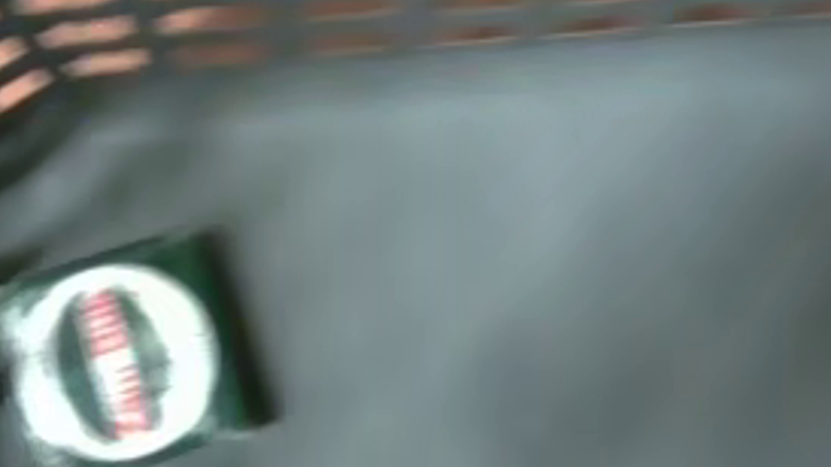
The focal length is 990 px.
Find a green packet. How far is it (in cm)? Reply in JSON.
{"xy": [119, 325], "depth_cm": 28.6}
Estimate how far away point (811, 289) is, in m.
0.306
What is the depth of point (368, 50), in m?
0.295
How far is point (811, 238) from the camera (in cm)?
30.7
